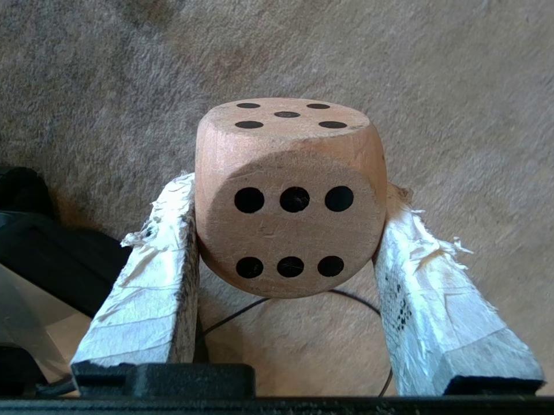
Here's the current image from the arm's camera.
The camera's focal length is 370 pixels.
1. Give the 3D distance separating the carpet at (459, 86) and the spot at pixel (156, 80). Roughly is fine.
Approx. 389 millimetres.
2. Give the depth of the carpet at (459, 86) relative to the camera. Roughly is fine.
Approx. 489 millimetres.
3. What is the distance between the camera and the spot at pixel (209, 74)? Roughly is fine.
Approx. 469 millimetres.
4. What is the depth value of the spot at pixel (156, 80)? Roughly is fine.
Approx. 469 millimetres.
